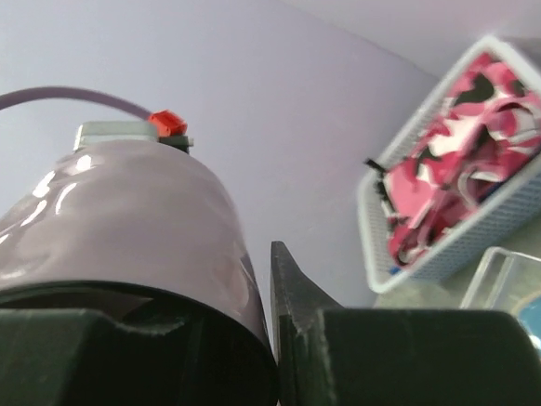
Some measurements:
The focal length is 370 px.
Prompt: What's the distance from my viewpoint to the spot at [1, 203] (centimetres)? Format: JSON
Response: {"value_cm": 63.6}

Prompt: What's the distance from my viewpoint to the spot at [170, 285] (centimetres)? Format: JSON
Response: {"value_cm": 9.2}

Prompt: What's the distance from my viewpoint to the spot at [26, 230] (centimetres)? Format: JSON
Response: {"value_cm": 9.8}

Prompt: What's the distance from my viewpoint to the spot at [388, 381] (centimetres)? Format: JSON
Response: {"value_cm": 3.1}

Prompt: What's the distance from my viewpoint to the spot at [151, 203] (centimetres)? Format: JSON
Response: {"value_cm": 11.4}

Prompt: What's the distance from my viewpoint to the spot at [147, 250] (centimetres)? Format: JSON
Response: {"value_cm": 9.8}

